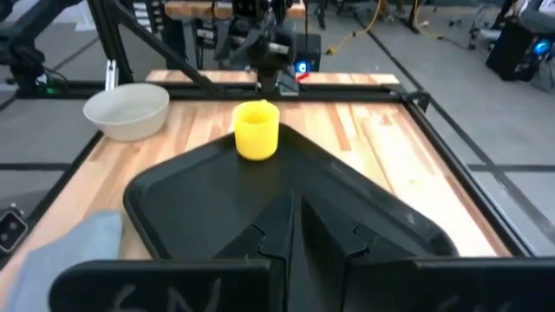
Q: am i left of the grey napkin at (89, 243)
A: nope
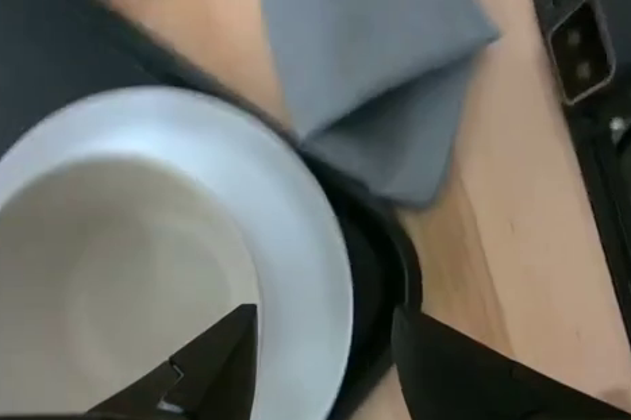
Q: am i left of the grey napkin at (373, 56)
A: yep
